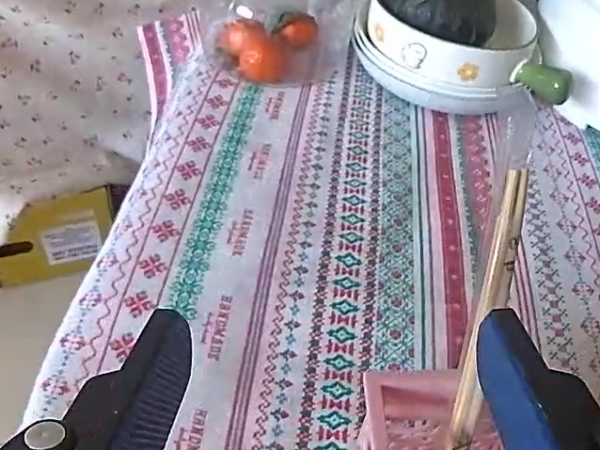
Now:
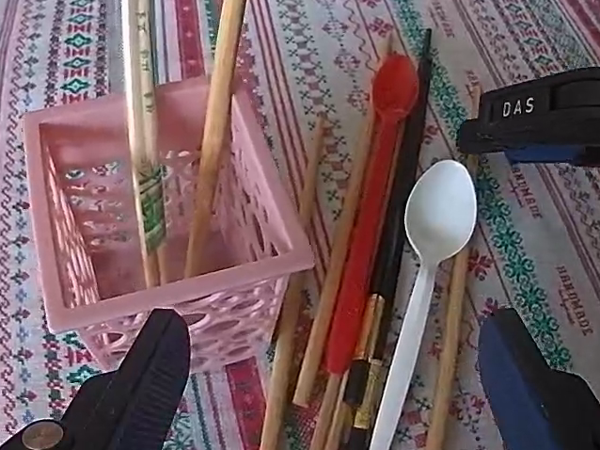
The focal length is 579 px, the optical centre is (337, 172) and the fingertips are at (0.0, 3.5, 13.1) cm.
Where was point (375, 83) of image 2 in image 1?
out of view
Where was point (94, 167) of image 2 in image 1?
[406, 420]
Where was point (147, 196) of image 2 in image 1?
out of view
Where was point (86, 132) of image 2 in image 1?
[411, 395]
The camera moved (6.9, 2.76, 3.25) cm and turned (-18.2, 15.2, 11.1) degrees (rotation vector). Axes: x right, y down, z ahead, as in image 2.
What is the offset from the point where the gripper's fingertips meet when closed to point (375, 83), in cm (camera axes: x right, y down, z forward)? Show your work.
Same point in image 1: out of view, so can't triangulate
Estimated depth ≈ 33.5 cm
Right of the camera = (x - centre x) * depth / focal length = (375 - 337) * 33.5 / 579 = 2.2 cm
Down from the camera = (y - centre y) * depth / focal length = (83 - 172) * 33.5 / 579 = -5.1 cm
Offset = (right, down, depth) - fingertips = (2.2, -5.1, 33.5) - (0.0, 3.5, 13.1) = (2.2, -8.6, 20.4) cm
Is that point where the fingertips would close? no
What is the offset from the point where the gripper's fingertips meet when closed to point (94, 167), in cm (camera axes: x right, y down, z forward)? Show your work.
Same point in image 1: (406, 420)
Lens distortion: too large to triangulate
Estimated depth ≈ 19.9 cm
Right of the camera ≈ -8.9 cm
Down from the camera ≈ -0.2 cm
Offset = (right, down, depth) - fingertips = (-8.9, -0.2, 19.9) - (0.0, 3.5, 13.1) = (-8.9, -3.7, 6.8) cm
Is that point where the fingertips would close? no
